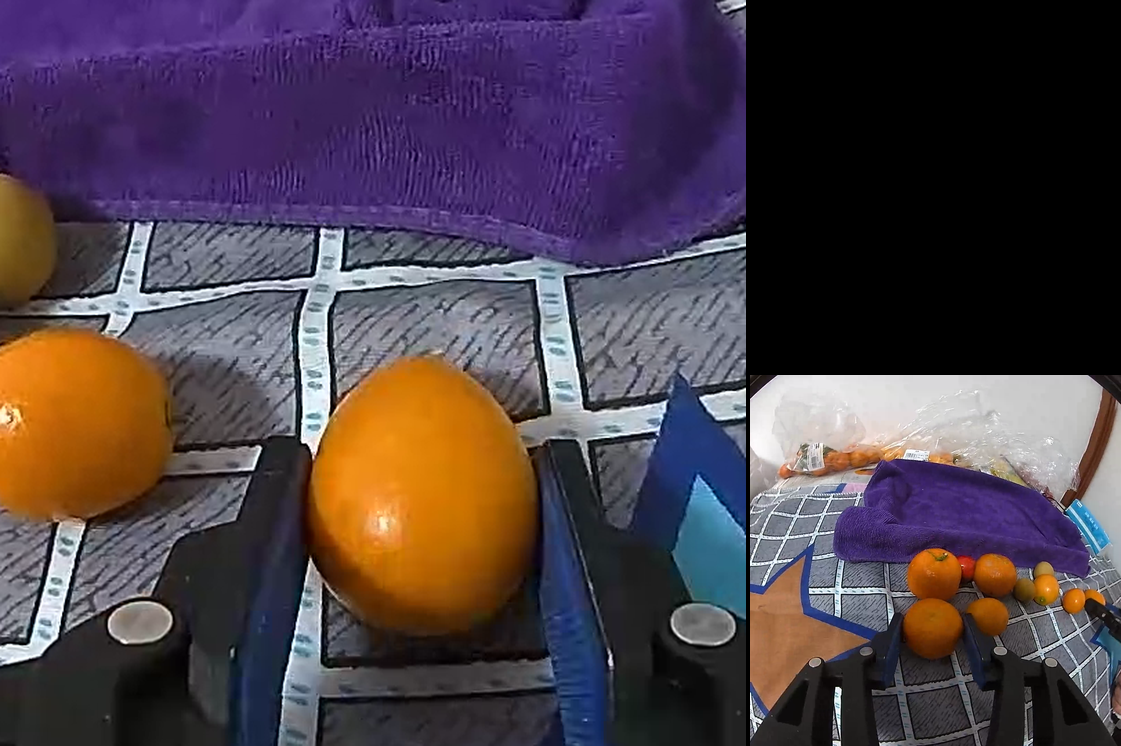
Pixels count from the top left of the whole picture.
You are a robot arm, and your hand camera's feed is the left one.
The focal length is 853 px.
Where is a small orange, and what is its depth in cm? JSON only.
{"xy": [421, 494], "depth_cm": 10.2}
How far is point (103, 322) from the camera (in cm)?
16.2
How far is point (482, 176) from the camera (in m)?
0.16
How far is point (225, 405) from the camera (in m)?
0.14
